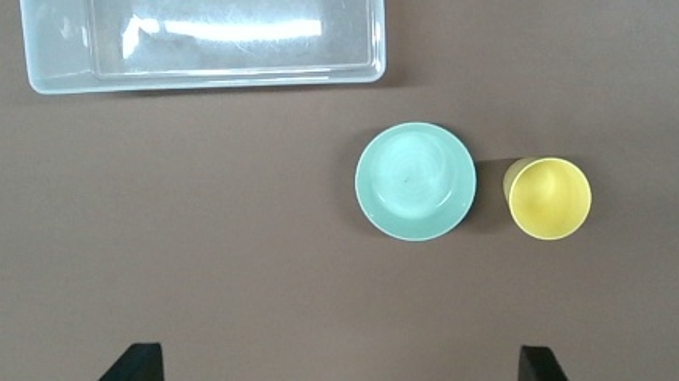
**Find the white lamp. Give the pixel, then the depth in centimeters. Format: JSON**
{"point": null, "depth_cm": null}

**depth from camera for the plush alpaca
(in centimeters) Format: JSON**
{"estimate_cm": null}

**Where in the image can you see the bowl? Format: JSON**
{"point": [413, 182]}

